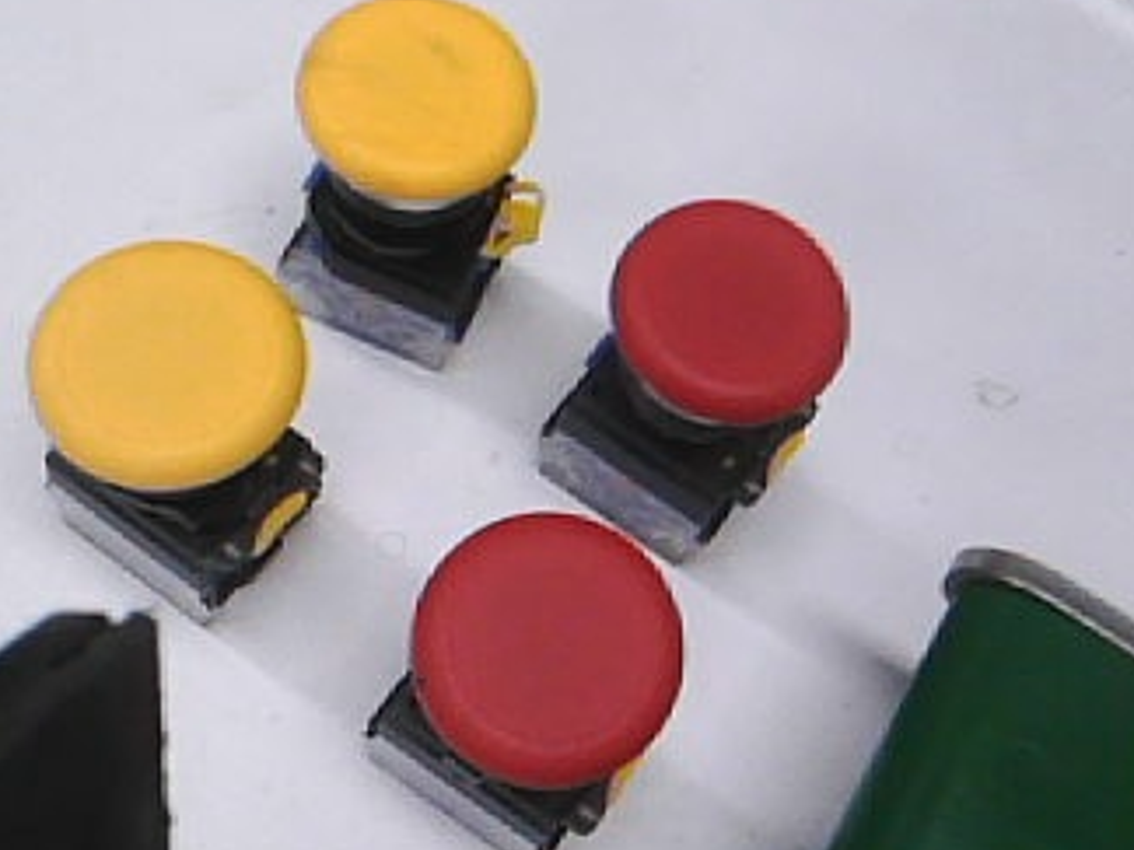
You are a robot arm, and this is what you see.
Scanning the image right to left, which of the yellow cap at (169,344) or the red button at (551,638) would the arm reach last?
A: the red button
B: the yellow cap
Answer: B
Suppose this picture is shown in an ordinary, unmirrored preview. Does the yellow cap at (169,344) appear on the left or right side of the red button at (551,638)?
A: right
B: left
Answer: B
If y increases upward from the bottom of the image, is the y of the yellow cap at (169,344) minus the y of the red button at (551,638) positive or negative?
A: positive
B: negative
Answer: A
